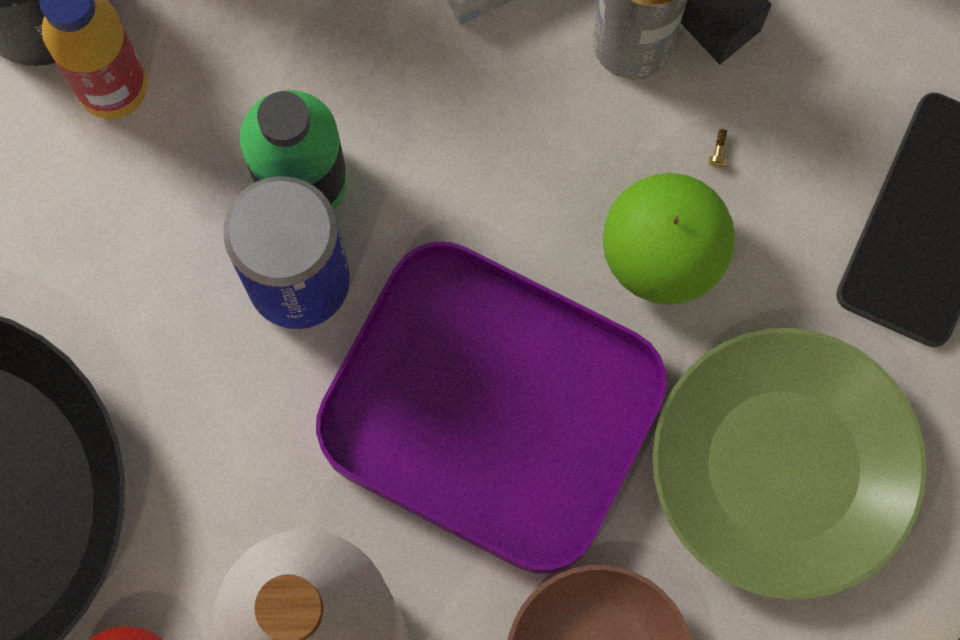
What is the distance between the camera and the tray at 491,406?
~46.1 inches
Say the depth of the bottle at 295,142.
~43.0 inches
Tell me how far it is between the plate at 789,463 and the tray at 491,406.
~7.5 inches
What depth does the camera see the point at 102,234 at?
~47.2 inches
The plate at 789,463 is less than 90 inches from camera, true? Write 1 for yes and 0 for no.
1
